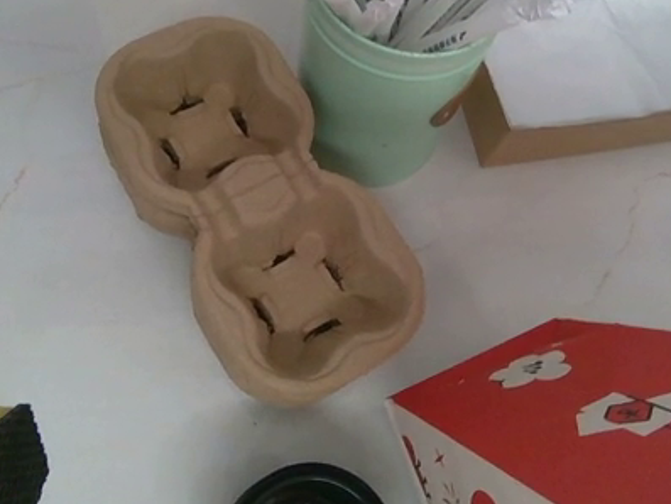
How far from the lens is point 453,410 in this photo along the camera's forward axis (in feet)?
1.031

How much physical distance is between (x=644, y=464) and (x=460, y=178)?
0.940ft

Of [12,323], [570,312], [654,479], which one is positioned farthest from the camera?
[570,312]

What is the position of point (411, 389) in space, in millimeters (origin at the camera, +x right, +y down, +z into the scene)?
(45, 80, 400)

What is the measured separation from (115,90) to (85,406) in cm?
18.1

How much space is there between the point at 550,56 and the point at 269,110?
21.0 centimetres

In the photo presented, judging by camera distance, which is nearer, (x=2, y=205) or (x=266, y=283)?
(x=266, y=283)

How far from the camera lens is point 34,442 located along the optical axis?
9.7 cm

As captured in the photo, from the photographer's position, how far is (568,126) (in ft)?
1.406

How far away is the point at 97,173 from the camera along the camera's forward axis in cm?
43.5

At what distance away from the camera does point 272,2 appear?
1.613 ft

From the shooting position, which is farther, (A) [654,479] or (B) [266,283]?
(B) [266,283]

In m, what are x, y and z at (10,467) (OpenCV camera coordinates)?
(-0.043, 0.028, 0.091)

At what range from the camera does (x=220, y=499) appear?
1.261ft

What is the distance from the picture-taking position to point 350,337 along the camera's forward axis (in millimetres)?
335

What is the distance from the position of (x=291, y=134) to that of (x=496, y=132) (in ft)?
0.493

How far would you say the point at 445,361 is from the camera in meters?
0.423

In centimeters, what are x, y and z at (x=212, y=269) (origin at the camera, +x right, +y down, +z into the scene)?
(-6.0, 0.8, 32.8)

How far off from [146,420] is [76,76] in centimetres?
23.7

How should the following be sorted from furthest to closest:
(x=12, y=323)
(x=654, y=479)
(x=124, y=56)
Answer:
(x=12, y=323) → (x=124, y=56) → (x=654, y=479)

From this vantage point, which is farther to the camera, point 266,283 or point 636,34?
point 636,34

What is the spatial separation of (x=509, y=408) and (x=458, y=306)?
156 millimetres

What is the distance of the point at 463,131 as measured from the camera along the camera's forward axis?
0.475 m
